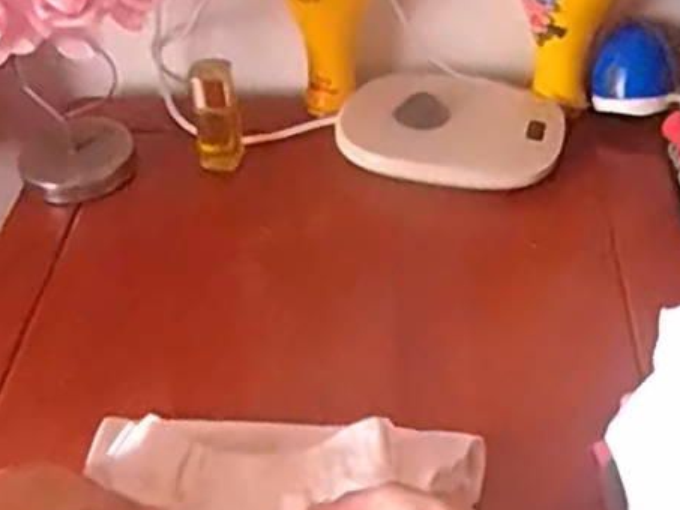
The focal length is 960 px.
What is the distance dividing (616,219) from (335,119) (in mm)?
296

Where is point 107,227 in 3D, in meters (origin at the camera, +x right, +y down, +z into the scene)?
(-0.222, -0.027, 0.912)

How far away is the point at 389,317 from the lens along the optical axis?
869 mm

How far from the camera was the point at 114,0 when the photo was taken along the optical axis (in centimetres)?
70.9

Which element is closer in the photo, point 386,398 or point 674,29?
point 386,398

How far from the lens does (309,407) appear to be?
822mm

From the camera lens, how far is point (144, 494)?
0.61 meters

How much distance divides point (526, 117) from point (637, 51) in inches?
5.68

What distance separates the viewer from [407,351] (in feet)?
2.78

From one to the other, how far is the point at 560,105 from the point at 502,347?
27.7 centimetres

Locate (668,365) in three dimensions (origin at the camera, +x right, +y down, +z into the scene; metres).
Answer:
(0.198, 0.066, 0.583)

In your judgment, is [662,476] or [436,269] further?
[436,269]

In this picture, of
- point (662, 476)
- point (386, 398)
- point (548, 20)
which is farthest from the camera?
point (548, 20)

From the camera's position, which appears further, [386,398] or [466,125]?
[466,125]

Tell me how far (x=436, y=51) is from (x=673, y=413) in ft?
1.94

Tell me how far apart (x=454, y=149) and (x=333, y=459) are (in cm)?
41.4

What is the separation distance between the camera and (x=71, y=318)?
83.6 cm

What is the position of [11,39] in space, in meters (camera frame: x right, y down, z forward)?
(-0.241, -0.158, 0.695)

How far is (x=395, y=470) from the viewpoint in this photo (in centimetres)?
61.7

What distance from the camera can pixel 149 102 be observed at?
1.06 m

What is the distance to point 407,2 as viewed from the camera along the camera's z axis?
1018mm

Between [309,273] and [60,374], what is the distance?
0.797 feet

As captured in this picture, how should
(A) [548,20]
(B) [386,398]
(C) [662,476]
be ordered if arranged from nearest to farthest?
(C) [662,476] < (B) [386,398] < (A) [548,20]
